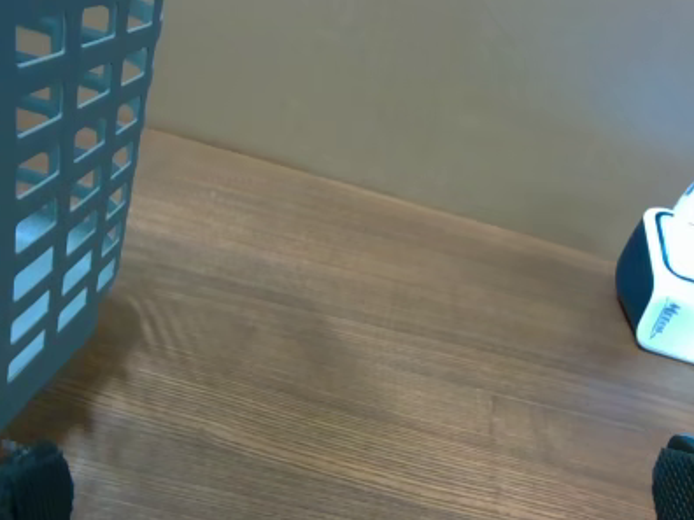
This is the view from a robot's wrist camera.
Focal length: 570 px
[request] Is the white barcode scanner near <686, 296> less than 10 inches from the gripper's fingertips? Reply YES or NO.
[reply] NO
